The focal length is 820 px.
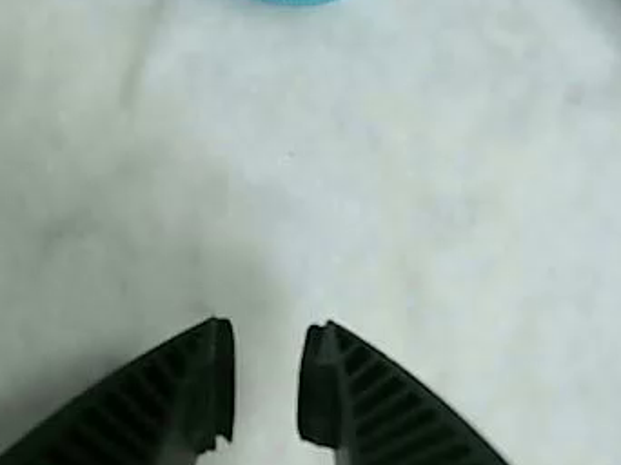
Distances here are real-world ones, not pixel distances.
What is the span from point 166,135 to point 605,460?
0.394 feet

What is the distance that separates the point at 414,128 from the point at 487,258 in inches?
1.27

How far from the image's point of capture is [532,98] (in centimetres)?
18.3

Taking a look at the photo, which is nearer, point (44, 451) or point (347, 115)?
point (44, 451)

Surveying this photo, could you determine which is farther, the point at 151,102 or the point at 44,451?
the point at 151,102

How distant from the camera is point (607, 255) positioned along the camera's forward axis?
0.19 meters

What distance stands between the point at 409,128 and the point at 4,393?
0.10 meters

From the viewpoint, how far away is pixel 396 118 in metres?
0.17

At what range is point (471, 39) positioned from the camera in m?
0.18

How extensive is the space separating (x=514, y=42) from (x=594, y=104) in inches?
0.92

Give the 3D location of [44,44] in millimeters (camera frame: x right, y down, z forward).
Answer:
(-50, -35, 151)

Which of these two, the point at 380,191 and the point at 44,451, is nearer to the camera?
the point at 44,451

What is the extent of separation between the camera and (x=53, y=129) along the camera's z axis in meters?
0.15

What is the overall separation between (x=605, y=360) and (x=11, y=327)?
0.13 meters

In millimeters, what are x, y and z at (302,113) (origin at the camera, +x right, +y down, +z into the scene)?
(-2, -24, 165)

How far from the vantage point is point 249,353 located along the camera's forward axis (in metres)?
0.16

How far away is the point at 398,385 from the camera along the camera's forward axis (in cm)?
11.6

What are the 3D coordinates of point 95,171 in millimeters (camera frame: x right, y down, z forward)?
(-41, -11, 153)

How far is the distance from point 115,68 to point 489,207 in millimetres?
83

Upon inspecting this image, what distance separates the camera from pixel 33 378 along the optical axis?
0.15 meters

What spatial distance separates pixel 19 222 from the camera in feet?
0.49
